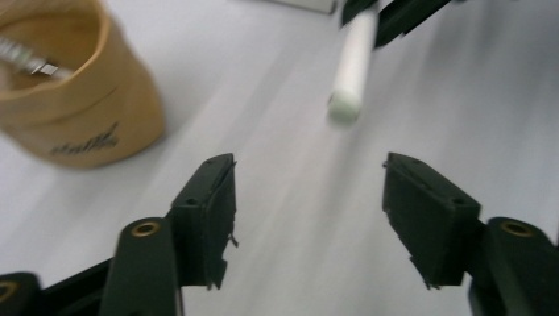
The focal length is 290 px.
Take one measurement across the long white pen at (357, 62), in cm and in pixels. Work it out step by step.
Physical size ≈ 1.2 cm
Opposite edges: (341, 58), (368, 65)
Apparent size = √((368 − 341)² + (65 − 58)²) = 28 px
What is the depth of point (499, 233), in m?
0.063
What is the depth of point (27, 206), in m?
0.179
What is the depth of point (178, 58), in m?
0.218
